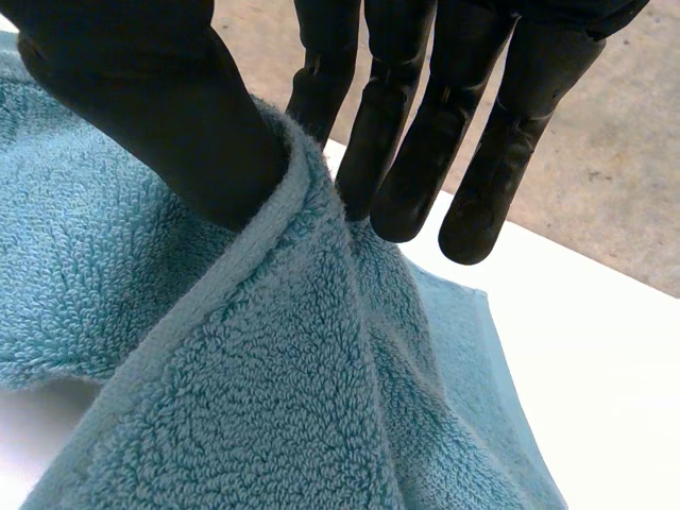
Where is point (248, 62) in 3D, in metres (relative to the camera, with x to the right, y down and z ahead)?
(-0.149, -0.321, 0.707)

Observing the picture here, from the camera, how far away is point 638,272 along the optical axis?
59.3 cm

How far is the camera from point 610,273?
57.6cm

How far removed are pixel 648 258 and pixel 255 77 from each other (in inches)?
26.19

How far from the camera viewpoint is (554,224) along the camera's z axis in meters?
0.612

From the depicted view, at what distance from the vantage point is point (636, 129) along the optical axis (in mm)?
536

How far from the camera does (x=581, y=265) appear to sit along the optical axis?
57.0 cm

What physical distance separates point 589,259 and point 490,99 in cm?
26.8

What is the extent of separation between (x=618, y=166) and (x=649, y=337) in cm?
23.4

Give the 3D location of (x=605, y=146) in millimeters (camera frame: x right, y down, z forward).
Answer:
(360, -141, 555)

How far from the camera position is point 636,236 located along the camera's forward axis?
577 millimetres

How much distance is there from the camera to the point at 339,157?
2.070 feet

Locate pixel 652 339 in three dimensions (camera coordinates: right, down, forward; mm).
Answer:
(349, 97, 457)

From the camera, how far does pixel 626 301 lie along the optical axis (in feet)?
1.702

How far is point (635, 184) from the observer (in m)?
0.557

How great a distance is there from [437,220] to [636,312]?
0.857ft

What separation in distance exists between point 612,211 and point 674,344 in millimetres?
199

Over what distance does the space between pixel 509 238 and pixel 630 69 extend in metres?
0.253
